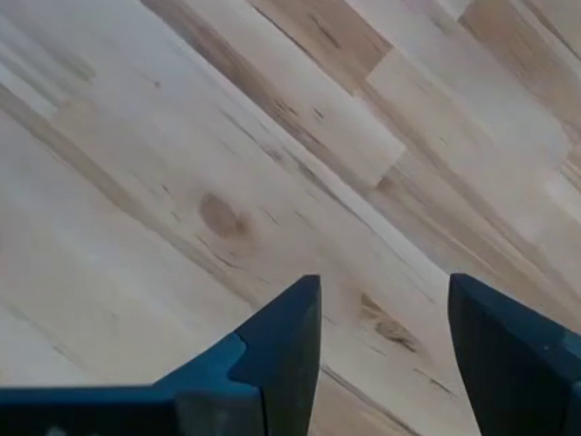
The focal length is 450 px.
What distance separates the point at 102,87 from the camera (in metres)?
0.274

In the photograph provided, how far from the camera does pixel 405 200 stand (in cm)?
28.0

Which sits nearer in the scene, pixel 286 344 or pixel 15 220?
pixel 286 344

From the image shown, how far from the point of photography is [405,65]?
28.2cm

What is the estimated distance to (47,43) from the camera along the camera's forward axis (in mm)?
273

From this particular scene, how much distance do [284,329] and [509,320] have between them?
0.040 meters

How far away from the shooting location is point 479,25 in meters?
0.285

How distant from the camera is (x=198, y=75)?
0.907 ft

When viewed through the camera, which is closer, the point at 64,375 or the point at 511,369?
the point at 511,369

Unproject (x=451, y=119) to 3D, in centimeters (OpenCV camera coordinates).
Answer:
(10.6, -6.5, 28.3)

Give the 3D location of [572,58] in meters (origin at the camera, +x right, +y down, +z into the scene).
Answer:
(0.196, -0.112, 0.288)

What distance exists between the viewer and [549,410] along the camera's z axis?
0.194 ft

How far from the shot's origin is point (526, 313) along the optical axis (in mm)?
78

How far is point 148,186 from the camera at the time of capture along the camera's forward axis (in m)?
0.273

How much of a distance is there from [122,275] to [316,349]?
20.2 centimetres

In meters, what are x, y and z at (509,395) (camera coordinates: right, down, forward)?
(0.037, 0.030, 0.071)

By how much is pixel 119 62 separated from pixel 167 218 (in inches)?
3.76

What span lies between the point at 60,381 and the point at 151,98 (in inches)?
6.66

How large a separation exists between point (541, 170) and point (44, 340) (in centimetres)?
32.4

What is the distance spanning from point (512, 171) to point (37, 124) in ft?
0.958

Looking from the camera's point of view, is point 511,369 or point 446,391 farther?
point 446,391
